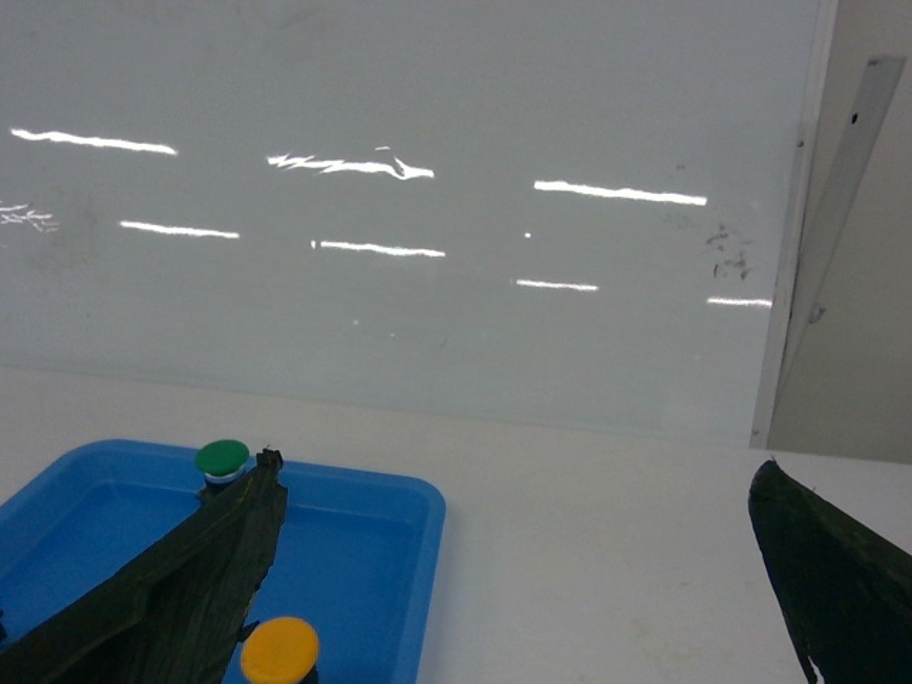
Suppose scene points in front of the lens get negative z values. Which object's z is the minimum of the two, the yellow button @ (278, 651) or the green button @ (221, 456)?
Answer: the green button
If this photo were rotated 180 degrees, which side would the green button @ (221, 456) be on, left or right?
Answer: right
Should a hand pushing the green button @ (221, 456) toward the gripper rest on its right side, camera's view?
Answer: no
Suppose a radar at the camera lens pinged once. Would the echo off the green button @ (221, 456) arrive before the echo off the yellow button @ (278, 651)?
Answer: no
